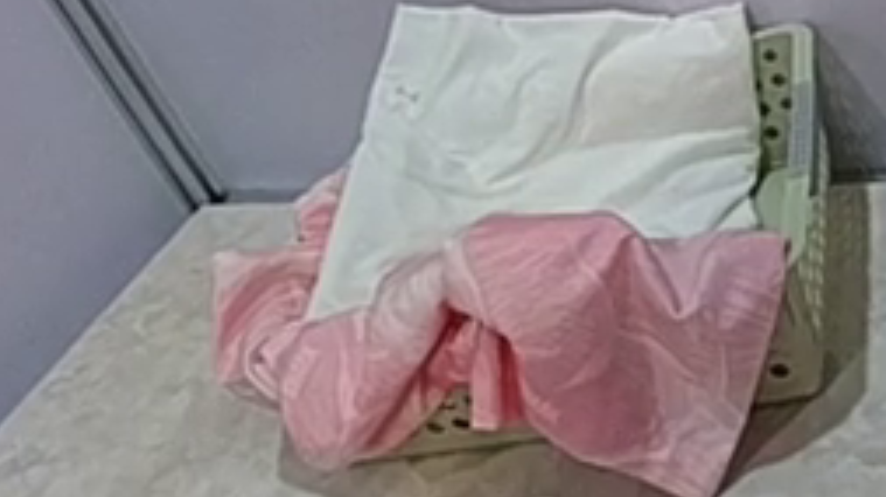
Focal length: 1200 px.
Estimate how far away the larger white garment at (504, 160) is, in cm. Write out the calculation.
Real size ≈ 22.9 cm
Edges: (350, 162), (756, 158)
Size in the image = sqrt((756 - 350)^2 + (162 - 158)^2) = 406 px
Distance from the camera = focal length * real size / size in the image = 1200 * 22.9 / 406 = 67.7 cm
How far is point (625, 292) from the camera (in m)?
0.486
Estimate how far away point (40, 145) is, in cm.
96.2
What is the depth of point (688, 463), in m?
0.499
